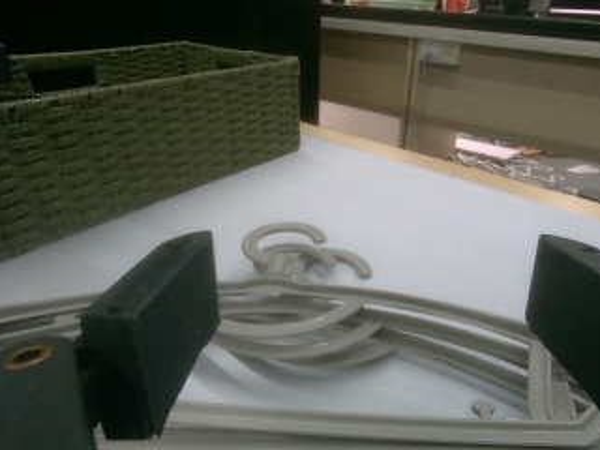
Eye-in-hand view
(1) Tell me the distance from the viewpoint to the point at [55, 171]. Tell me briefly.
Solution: Its depth is about 356 millimetres.
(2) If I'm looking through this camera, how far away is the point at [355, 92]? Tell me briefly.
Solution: 2044 millimetres, roughly.
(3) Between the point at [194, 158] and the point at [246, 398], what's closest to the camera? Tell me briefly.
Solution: That would be the point at [246, 398].
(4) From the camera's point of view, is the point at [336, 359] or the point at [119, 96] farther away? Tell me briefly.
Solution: The point at [119, 96] is the more distant one.
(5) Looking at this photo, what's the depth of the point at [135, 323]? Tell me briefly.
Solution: That's 66 millimetres.
